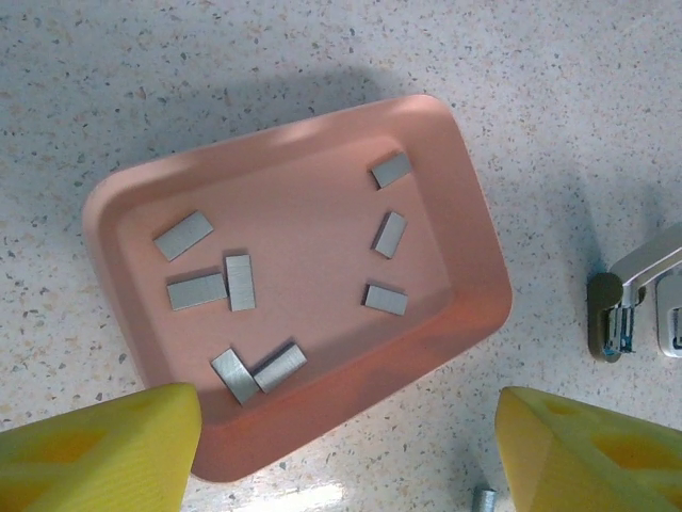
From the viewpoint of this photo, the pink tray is 22cm away.
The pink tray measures 18cm across.
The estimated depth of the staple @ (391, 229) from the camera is 24cm.
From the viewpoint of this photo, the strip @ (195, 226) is 20cm away.
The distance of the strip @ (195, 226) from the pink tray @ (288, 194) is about 5cm.
